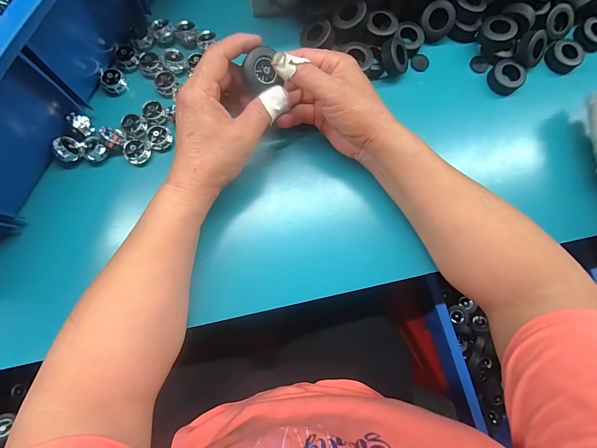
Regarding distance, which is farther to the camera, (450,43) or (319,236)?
(450,43)

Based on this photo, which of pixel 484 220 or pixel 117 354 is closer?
pixel 117 354

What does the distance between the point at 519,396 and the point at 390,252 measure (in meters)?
0.147

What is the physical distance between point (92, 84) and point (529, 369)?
1.533ft

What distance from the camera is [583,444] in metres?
0.176

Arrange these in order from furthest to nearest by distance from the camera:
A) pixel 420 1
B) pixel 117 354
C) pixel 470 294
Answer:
pixel 420 1 → pixel 470 294 → pixel 117 354

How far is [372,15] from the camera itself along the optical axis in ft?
1.105

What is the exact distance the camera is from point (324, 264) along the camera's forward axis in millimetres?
312

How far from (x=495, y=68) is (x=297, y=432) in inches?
17.47

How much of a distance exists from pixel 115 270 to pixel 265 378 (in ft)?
0.993

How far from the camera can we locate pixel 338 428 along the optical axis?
10.53 inches

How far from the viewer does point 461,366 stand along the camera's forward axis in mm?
470

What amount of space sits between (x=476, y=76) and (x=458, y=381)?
441 millimetres

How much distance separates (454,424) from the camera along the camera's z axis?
9.47 inches

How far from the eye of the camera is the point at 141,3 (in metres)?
0.320

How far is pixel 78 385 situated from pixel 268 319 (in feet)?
0.951

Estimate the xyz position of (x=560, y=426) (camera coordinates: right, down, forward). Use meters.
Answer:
(0.164, 0.127, 0.190)

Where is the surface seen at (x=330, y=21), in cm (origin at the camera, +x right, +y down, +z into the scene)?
(3.5, -22.5, 33.7)

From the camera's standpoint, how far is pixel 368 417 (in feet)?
0.920

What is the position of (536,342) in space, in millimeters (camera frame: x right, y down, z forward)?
(178, 88, 226)

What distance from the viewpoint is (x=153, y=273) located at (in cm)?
24.0

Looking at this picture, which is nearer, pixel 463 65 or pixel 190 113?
pixel 190 113

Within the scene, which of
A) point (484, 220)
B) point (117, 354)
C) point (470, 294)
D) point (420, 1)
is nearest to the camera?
point (117, 354)
